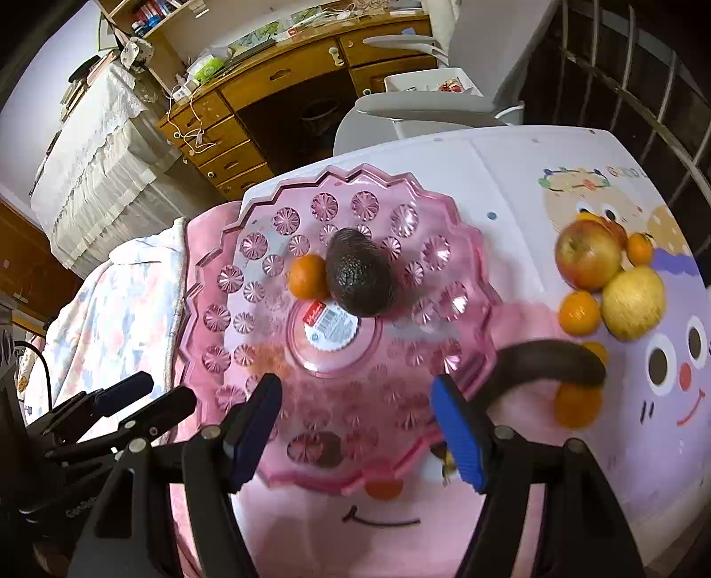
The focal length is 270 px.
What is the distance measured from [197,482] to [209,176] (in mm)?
1427

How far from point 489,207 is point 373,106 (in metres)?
0.25

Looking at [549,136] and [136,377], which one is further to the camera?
[549,136]

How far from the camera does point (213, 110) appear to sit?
77.5 cm

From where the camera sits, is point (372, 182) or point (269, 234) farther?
point (269, 234)

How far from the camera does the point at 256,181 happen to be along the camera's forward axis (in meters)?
1.19

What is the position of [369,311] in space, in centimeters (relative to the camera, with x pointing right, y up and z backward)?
(1.0, -0.4, -21.5)

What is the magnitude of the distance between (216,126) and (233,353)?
1.11m

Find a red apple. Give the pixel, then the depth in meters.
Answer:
(587, 256), 0.158 meters

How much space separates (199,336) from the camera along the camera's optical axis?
0.759 ft

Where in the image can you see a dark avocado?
(360,274)

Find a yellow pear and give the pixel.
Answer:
(633,303)

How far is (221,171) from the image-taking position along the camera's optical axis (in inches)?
42.77

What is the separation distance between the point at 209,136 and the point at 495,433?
131.5 centimetres

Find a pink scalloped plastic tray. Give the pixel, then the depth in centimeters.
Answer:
(222, 285), 25.7 centimeters

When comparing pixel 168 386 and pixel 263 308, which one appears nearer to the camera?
pixel 263 308

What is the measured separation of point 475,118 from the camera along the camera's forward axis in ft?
1.09

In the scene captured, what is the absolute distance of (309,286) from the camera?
0.796 feet

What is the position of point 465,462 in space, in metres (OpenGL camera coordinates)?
(0.033, -0.047, -0.067)

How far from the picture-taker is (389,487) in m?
0.19

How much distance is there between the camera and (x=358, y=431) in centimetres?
18.1
